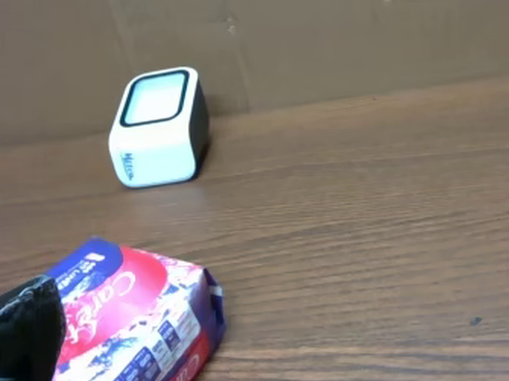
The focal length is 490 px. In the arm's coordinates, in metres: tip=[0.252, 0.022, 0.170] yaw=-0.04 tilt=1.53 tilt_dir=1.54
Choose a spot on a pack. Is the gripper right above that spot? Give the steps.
Pack: pixel (128, 314)
Spot straight below the gripper: below the picture
Gap right in the picture ≈ -0.126 m
Gap up in the picture ≈ 0.132 m
Picture right, in the arm's axes = (cos(yaw), sin(yaw)) = (cos(-0.04), sin(-0.04)) = (0.999, -0.040)
Picture up, in the arm's axes = (-sin(yaw), cos(yaw)) = (0.040, 0.999)
Move = gap right × picture right + gap up × picture up = -0.126 × (0.999, -0.040) + 0.132 × (0.040, 0.999) = (-0.121, 0.137) m
Target = tip + move = (0.252, 0.022) + (-0.121, 0.137) = (0.131, 0.159) m
Distance to move = √((-0.121)² + 0.137²) = 0.183 m
Lined up (within 0.02 m)? 0.183 ≥ 0.02, so no
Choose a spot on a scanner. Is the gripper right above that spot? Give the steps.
Scanner: pixel (158, 126)
Spot straight below the gripper: below the picture
Gap right in the picture ≈ -0.178 m
Gap up in the picture ≈ 0.384 m
Picture right, in the arm's axes = (cos(yaw), sin(yaw)) = (cos(-0.04), sin(-0.04)) = (0.999, -0.040)
Picture up, in the arm's axes = (-sin(yaw), cos(yaw)) = (0.040, 0.999)
Move = gap right × picture right + gap up × picture up = -0.178 × (0.999, -0.040) + 0.384 × (0.040, 0.999) = (-0.162, 0.391) m
Target = tip + move = (0.252, 0.022) + (-0.162, 0.391) = (0.090, 0.413) m
Distance to move = √((-0.162)² + 0.391²) = 0.423 m
Lined up (within 0.02 m)? 0.423 ≥ 0.02, so no
